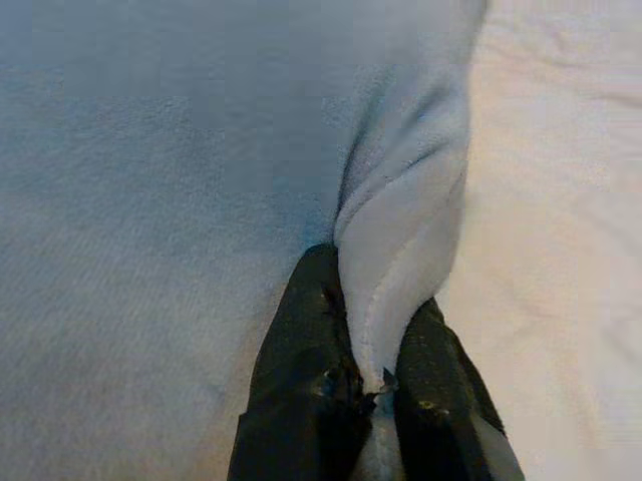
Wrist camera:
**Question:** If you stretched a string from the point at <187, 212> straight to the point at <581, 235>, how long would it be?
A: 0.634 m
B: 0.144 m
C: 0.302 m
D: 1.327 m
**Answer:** C: 0.302 m

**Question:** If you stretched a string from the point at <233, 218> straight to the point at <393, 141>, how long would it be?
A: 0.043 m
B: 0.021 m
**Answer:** A: 0.043 m

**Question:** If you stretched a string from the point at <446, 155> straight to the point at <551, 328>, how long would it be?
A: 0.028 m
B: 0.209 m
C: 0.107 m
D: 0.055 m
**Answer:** B: 0.209 m

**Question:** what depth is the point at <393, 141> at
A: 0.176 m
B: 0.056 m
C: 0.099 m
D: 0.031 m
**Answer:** C: 0.099 m

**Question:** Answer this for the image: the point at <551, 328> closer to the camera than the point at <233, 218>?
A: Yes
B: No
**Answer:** B: No

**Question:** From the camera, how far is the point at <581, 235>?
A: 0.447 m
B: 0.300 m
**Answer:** B: 0.300 m

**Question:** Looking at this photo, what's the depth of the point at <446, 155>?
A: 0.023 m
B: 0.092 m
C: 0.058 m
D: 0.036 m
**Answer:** B: 0.092 m

